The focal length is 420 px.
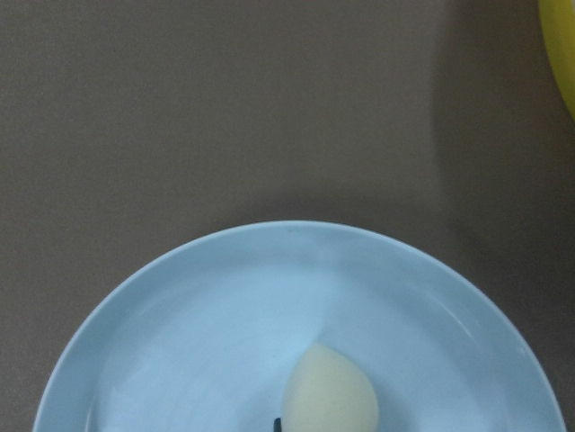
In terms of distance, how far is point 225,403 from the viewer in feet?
0.525

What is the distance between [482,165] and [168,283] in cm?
12.6

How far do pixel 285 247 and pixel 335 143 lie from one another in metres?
0.046

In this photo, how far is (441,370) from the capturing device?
6.03 inches

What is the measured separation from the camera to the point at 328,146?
0.534ft

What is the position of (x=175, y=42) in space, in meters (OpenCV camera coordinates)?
(-0.044, -0.069, 0.165)

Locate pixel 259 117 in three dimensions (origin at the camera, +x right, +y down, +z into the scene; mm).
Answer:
(-11, -39, 164)

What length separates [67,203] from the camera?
167 mm

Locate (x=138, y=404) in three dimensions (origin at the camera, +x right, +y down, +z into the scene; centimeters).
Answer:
(-5.7, 7.2, 16.0)

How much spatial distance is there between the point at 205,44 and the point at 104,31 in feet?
0.135

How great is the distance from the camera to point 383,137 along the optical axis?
0.531 ft

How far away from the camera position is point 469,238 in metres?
0.160

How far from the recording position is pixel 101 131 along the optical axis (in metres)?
0.167

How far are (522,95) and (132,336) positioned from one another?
0.175 m

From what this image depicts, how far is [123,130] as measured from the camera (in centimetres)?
16.6

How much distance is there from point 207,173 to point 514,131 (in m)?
0.120

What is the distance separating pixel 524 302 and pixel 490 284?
0.014 m

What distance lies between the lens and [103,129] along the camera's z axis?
0.167 meters
